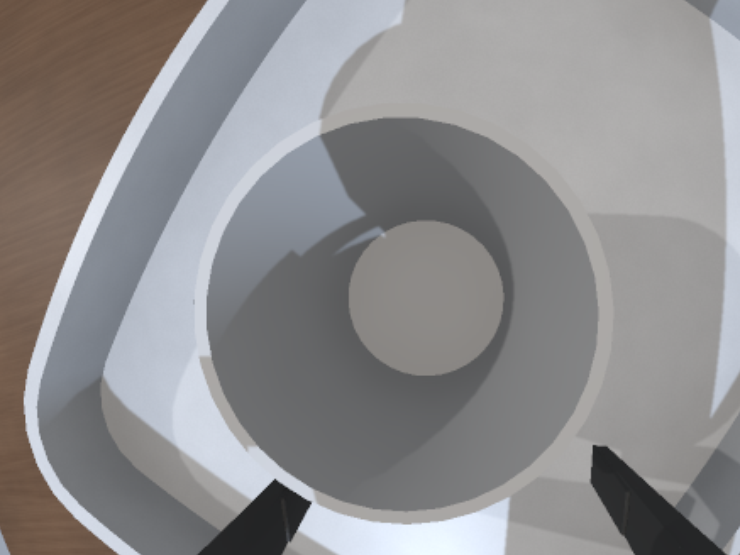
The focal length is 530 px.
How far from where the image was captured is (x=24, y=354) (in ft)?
0.71

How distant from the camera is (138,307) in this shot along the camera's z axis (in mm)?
199

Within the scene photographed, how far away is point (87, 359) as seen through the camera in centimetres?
18.8

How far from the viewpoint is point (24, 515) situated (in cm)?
22.2

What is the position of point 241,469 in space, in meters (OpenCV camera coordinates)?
(-0.052, 0.073, 0.193)

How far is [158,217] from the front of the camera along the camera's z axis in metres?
0.19

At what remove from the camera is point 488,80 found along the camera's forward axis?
0.570 feet

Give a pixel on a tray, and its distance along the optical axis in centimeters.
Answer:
[683, 185], 16.1 centimeters

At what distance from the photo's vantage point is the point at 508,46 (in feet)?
0.56

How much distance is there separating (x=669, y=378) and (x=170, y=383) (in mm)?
190

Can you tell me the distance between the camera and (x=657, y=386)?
16.4 centimetres

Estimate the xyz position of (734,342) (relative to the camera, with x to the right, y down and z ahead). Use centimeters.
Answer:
(13.2, 2.2, 15.8)

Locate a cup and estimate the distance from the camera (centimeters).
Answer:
(403, 313), 17.6 centimeters
